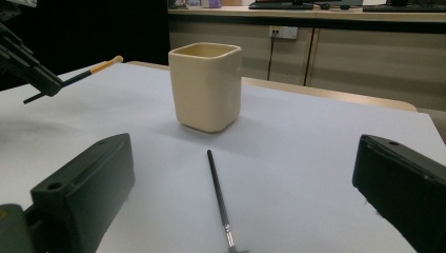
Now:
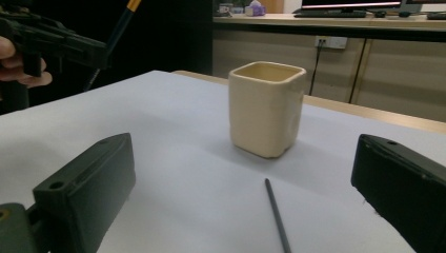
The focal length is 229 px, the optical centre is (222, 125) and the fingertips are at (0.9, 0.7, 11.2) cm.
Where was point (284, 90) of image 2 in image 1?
[219, 65]
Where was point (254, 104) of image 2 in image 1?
[192, 81]
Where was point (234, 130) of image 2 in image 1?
[178, 108]
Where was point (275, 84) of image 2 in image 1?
[209, 60]
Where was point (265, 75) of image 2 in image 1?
[203, 53]
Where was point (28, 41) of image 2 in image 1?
out of view
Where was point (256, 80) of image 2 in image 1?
[191, 57]
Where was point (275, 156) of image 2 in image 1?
[218, 130]
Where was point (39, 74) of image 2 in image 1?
out of view
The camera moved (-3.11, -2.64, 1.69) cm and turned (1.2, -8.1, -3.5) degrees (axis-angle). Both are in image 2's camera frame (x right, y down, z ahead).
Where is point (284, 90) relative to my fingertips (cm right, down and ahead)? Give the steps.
Same point in image 1: (219, 65)
Lens distortion: small
Corrected for the turn = (219, 65) rotated by (-1.2, 8.1, 3.5) degrees = (255, 70)
Parallax in x = 255 − 284 = -29 px
Pixels from centre = 255 − 222 = 33 px
Depth = (focal length × move right − pixels from centre × move ahead) / parallax = (229 × (-3.11) − 33 × 1.69) / (-29) = (-712.19 − 55.77) / (-29) = -767.96 / (-29) = 26.5 cm
Right of the camera = (x − centre x) × depth / focal length = (284 − 222) × 26.5 / 229 = 7.2 cm
Down from the camera = (y − centre y) × depth / focal length = (90 − 125) × 26.5 / 229 = -4.1 cm
Offset = (right, down, depth) − fingertips = (7.2, -4.1, 26.5) − (0.9, 0.7, 11.2) = (6.3, -4.8, 15.3) cm
Between the fingers? no
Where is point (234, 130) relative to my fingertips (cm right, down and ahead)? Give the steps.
Same point in image 1: (178, 108)
Lens distortion: small
Corrected for the turn = (178, 108) rotated by (-1.2, 8.1, 3.5) degrees = (212, 111)
Parallax in x = 212 − 234 = -22 px
Pixels from centre = 212 − 222 = -10 px
Depth = (focal length × move right − pixels from centre × move ahead) / parallax = (229 × (-3.11) − (-10) × 1.69) / (-22) = (-712.19 − (-16.9)) / (-22) = -695.29 / (-22) = 31.6 cm
Right of the camera = (x − centre x) × depth / focal length = (234 − 222) × 31.6 / 229 = 1.7 cm
Down from the camera = (y − centre y) × depth / focal length = (130 − 125) × 31.6 / 229 = 0.7 cm
Offset = (right, down, depth) − fingertips = (1.7, 0.7, 31.6) − (0.9, 0.7, 11.2) = (0.8, 0.0, 20.4) cm
Between the fingers? no
